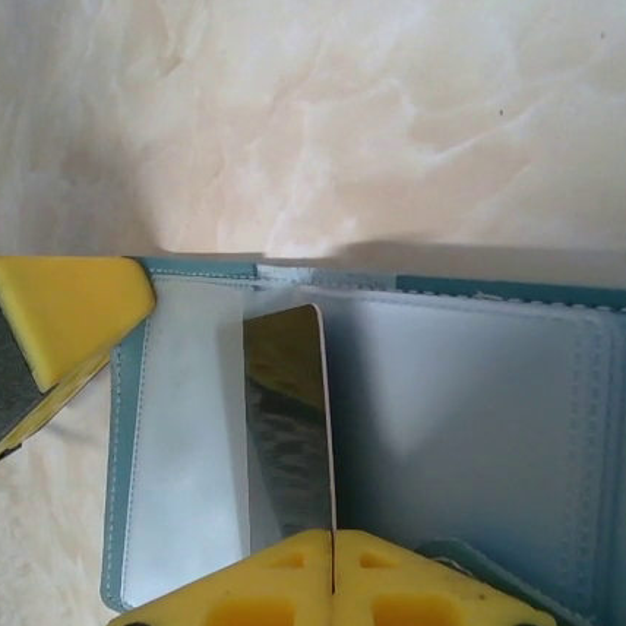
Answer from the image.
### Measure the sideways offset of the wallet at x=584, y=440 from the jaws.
3.4 cm to the right

